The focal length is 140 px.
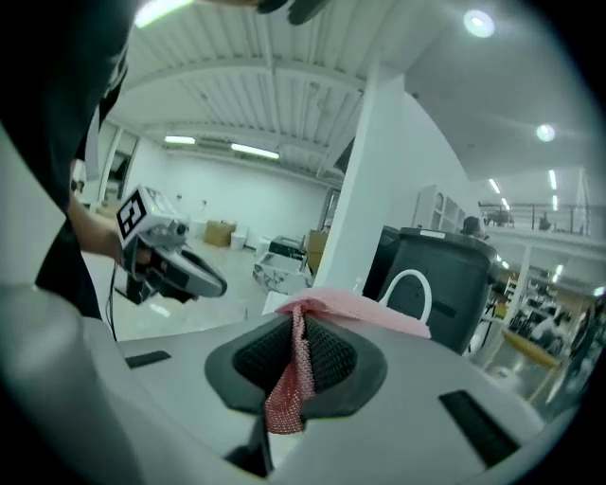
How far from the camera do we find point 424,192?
5.322ft

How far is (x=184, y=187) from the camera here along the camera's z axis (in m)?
3.85

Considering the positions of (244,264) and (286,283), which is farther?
(244,264)

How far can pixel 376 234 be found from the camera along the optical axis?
0.75 metres

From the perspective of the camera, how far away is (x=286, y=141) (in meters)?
2.64

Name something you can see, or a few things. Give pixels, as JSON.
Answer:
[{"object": "pink mesh scrubber", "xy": [288, 390]}]

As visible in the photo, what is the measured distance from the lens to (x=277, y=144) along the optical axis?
2722mm

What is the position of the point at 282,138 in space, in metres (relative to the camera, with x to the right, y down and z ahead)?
(-0.399, -2.134, 2.627)

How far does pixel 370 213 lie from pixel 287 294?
842 mm

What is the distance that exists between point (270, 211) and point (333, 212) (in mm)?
2190

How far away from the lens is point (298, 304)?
10.3 centimetres

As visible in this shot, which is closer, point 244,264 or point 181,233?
point 181,233

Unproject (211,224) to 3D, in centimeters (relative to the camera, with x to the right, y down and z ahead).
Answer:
(-247.9, -42.6, 356.1)

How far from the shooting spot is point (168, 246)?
15.4 centimetres

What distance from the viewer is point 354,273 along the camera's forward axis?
0.77 meters

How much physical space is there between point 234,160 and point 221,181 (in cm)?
79.1

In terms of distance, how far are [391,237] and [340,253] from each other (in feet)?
2.06

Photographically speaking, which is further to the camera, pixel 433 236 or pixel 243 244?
pixel 243 244
